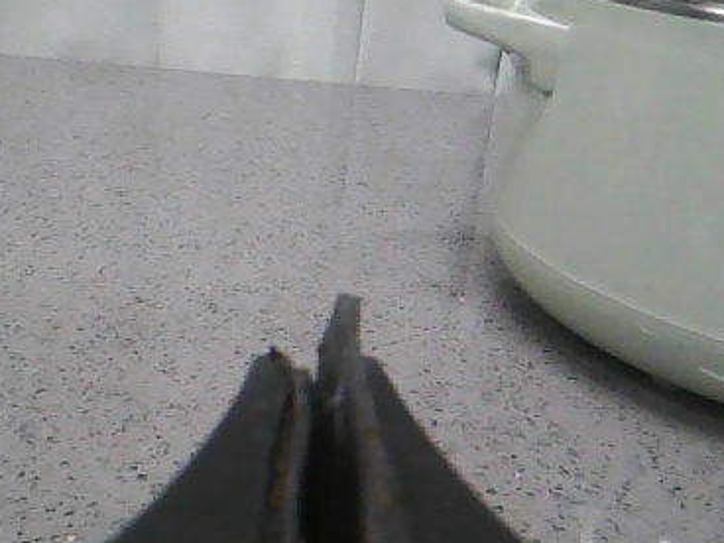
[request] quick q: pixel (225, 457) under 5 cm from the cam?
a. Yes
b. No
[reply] b. No
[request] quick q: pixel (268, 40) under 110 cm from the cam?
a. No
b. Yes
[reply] b. Yes
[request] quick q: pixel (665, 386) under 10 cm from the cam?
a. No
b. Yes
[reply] a. No
